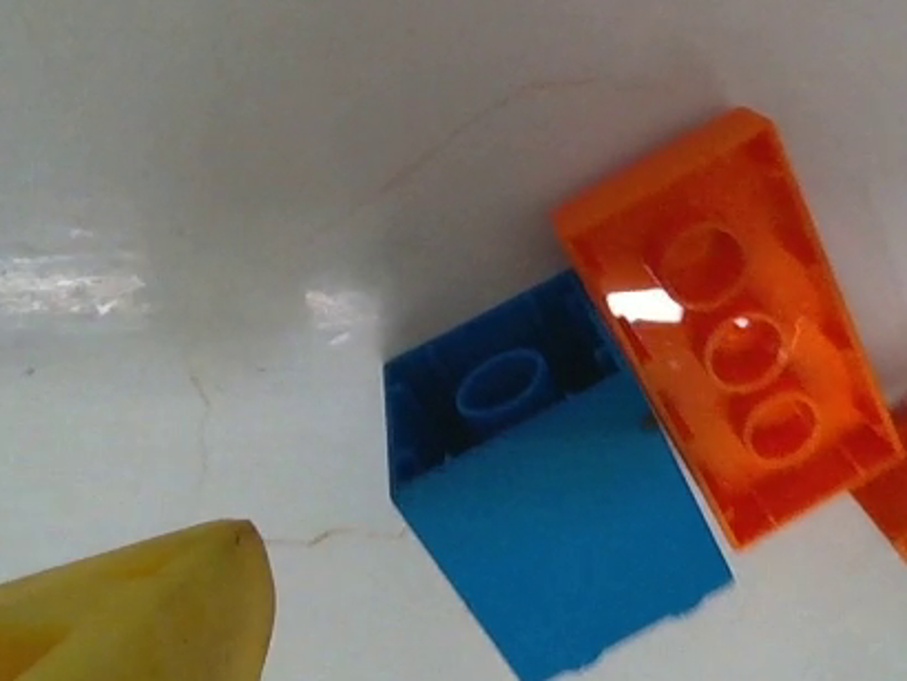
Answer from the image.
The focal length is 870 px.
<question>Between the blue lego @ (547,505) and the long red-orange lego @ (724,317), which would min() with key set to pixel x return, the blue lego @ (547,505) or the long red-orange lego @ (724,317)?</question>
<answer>the blue lego</answer>
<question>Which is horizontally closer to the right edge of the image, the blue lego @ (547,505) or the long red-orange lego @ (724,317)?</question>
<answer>the long red-orange lego</answer>
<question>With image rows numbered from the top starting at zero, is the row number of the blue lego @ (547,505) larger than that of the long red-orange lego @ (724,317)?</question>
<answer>yes</answer>
